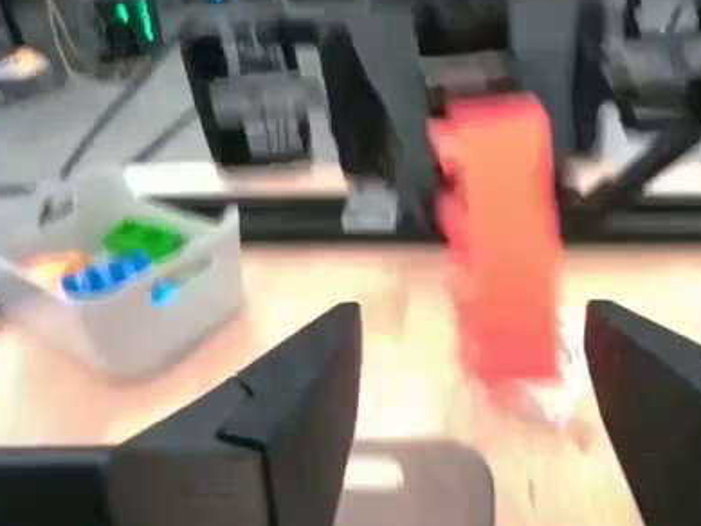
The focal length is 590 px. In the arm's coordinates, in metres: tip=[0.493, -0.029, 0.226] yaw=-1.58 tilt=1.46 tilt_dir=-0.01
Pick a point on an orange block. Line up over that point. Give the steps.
Orange block: pixel (501, 231)
Spot straight below the gripper: below the image
Gap right in the image ≈ 0.010 m
Gap up in the image ≈ 0.029 m
Image right, in the arm's axes = (cos(yaw), sin(yaw)) = (cos(-1.58), sin(-1.58)) = (-0.009, -1.000)
Image up, in the arm's axes = (-sin(yaw), cos(yaw)) = (1.000, -0.009)
Move = gap right · image right + gap up · image up = 0.010 · (-0.009, -1.000) + 0.029 · (1.000, -0.009) = (0.029, -0.010) m
Goal = tip + move = (0.493, -0.029) + (0.029, -0.010) = (0.522, -0.039) m
Length of the move = √(0.029² + (-0.010)²) = 0.031 m
Lined up already (within 0.02 m)? 0.031 ≥ 0.02, so no
